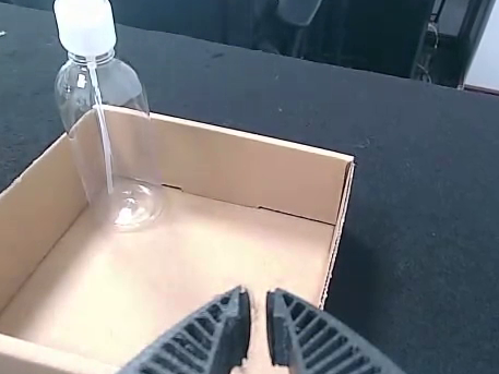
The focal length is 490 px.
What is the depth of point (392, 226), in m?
0.295
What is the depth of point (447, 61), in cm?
143.4
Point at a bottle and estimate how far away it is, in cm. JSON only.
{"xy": [116, 163], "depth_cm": 26.1}
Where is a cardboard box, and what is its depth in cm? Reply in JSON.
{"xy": [58, 296], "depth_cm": 25.1}
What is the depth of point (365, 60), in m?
1.308
